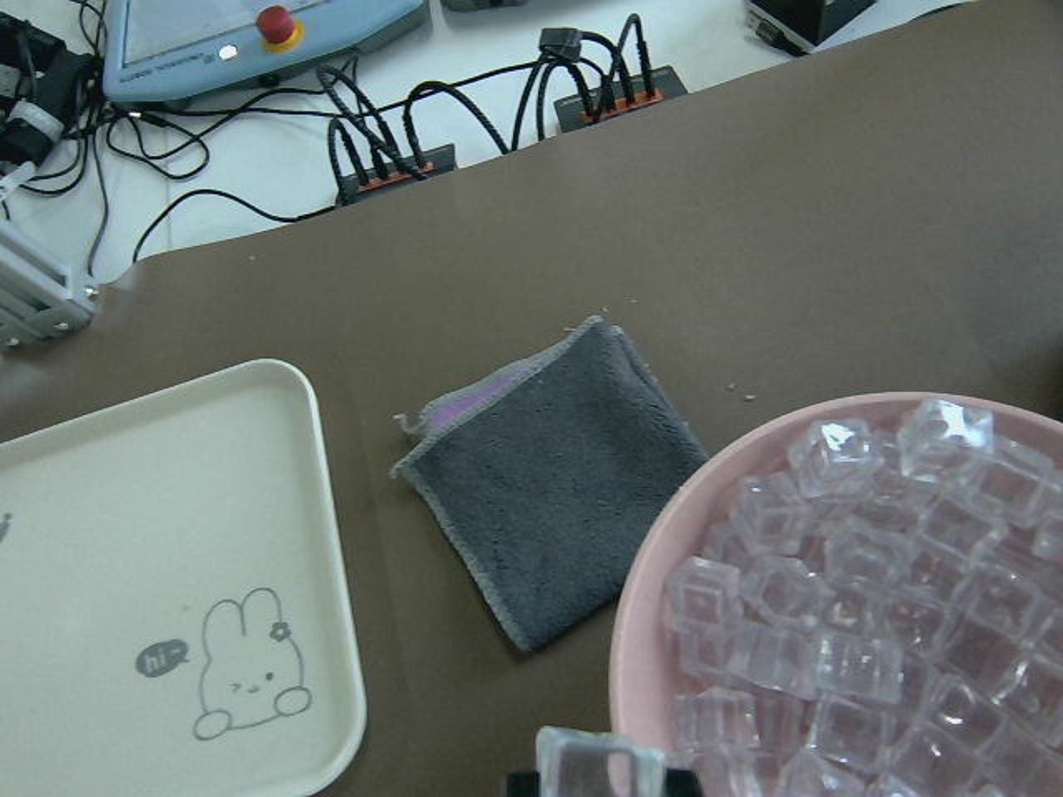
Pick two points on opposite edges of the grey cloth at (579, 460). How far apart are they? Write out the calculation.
Real size ≈ 12.3 cm
Edge pixels: (453, 546), (666, 402)
Size in the image = sqrt((666 - 453)^2 + (546 - 402)^2) = 257 px
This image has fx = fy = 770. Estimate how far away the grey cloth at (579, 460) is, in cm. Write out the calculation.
Depth = focal length * real size / size in the image = 770 * 12.3 / 257 = 36.9 cm
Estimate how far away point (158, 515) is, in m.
0.412
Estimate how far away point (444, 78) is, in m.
0.635
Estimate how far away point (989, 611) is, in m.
0.275
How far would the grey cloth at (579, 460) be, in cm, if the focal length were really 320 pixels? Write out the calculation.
Depth = focal length * real size / size in the image = 320 * 12.3 / 257 = 15.3 cm
